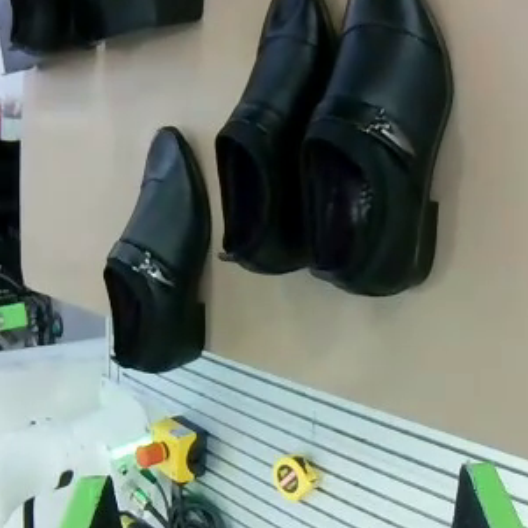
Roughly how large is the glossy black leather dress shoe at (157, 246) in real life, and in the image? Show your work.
Actual span ≈ 27.1 cm
Endpoints: (151, 370), (163, 129)
Span in pixels = sqrt((163 - 151)^2 + (370 - 129)^2) = 241 px
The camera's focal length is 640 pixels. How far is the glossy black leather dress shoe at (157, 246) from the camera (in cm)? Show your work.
Distance from the camera = focal length * actual span / span in pixels = 640 * 27.1 / 241 = 72.0 cm
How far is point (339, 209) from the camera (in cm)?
46.5
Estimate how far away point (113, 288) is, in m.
0.683
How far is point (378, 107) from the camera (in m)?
0.441
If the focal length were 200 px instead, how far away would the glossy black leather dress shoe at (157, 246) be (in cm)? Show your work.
Distance from the camera = focal length * actual span / span in pixels = 200 * 27.1 / 241 = 22.5 cm
